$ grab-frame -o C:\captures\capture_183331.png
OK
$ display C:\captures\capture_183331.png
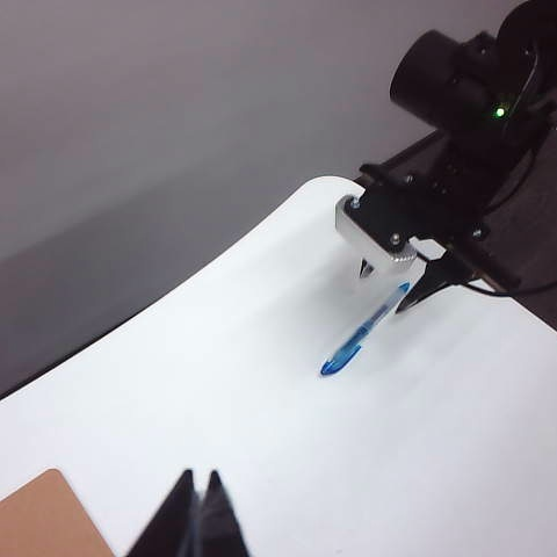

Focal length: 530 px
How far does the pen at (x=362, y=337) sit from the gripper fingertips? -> About 16.9 inches.
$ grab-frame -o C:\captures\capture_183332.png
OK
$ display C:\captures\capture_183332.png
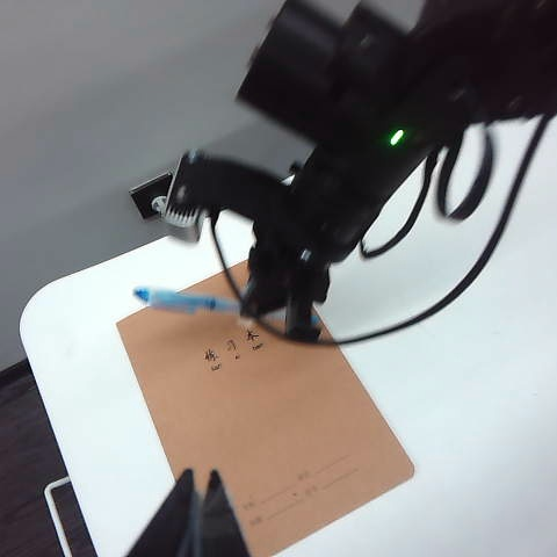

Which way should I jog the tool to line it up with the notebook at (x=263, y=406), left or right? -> Right.
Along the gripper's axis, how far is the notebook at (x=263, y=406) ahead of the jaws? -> About 11.2 inches.
